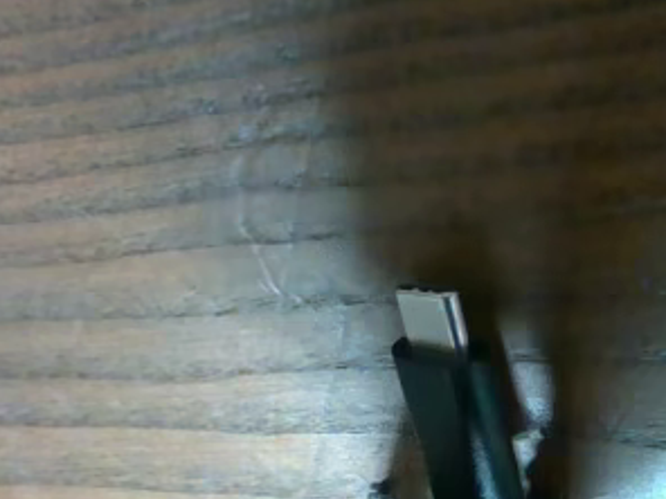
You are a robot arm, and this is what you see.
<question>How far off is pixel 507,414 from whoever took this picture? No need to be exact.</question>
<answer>About 8 centimetres from the camera.</answer>
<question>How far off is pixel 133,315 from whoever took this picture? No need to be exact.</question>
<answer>About 9 centimetres from the camera.</answer>
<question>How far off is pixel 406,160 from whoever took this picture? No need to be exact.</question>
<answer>About 7 centimetres from the camera.</answer>
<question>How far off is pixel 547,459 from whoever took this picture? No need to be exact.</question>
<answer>About 8 centimetres from the camera.</answer>
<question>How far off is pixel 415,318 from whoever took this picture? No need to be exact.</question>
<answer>About 8 centimetres from the camera.</answer>
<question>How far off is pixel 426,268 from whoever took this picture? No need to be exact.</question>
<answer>About 8 centimetres from the camera.</answer>
